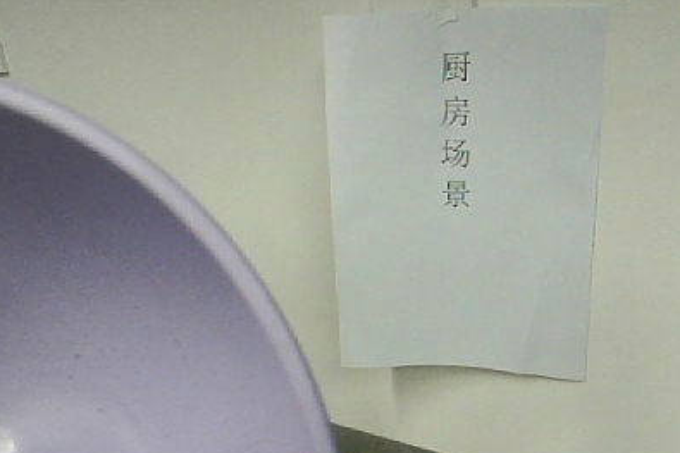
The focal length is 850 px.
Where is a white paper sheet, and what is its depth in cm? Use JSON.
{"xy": [465, 112], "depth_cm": 64.7}
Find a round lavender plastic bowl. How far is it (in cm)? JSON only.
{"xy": [55, 397], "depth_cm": 16.8}
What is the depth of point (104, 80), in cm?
86.8
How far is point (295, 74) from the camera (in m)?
0.74
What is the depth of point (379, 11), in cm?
64.8
